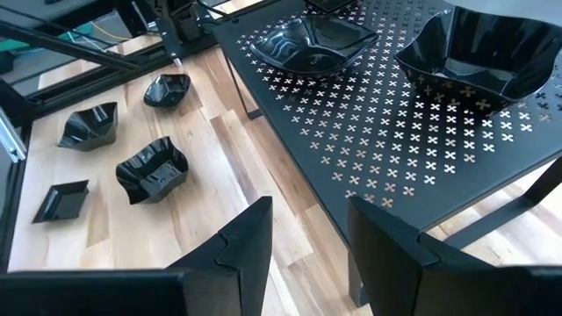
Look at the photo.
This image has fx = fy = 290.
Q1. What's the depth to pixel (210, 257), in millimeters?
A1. about 62mm

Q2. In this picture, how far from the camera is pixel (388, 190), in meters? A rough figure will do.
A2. about 0.18m

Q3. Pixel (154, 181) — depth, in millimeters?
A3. about 395mm

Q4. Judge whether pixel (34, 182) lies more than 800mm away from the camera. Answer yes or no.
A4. no

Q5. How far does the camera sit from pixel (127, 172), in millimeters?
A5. about 395mm

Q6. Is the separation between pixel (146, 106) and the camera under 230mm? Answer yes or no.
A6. no

